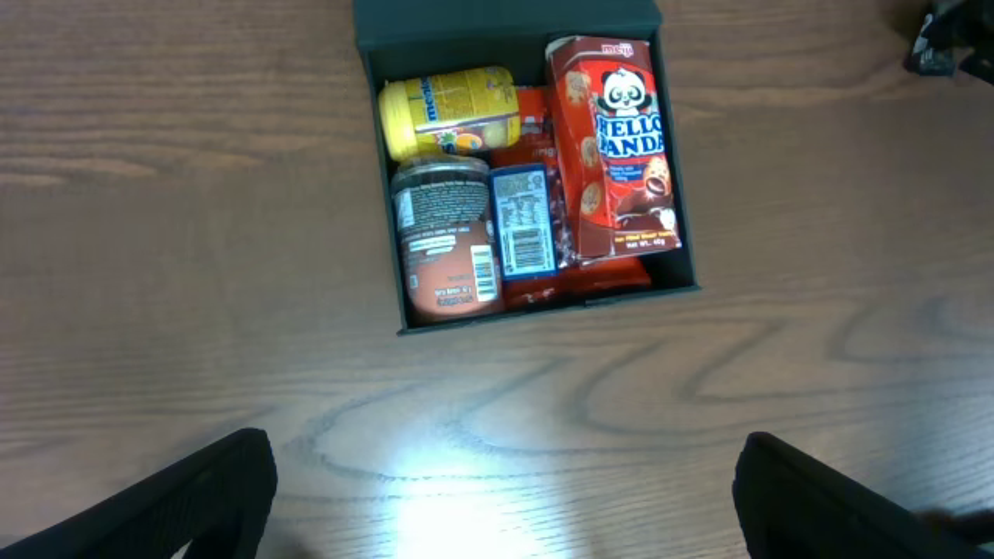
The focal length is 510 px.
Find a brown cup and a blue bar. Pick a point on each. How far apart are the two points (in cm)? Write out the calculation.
Brown cup: pixel (443, 233), depth ≈ 32.0 cm
Blue bar: pixel (522, 221), depth ≈ 34.0 cm
Difference across the image ≈ 5.2 cm
Depth difference = 34.0 - 32.0 = 2.0 cm
Total distance = √(difference across the image² + depth difference²) = √(5.2² + 2.0²) = 5.6 cm
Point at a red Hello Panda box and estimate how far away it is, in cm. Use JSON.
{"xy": [612, 148], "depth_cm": 32.1}
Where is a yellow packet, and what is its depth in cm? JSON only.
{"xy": [448, 107], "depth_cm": 33.1}
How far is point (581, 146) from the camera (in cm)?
32.7
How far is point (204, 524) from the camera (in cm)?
7.7
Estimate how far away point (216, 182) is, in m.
0.37
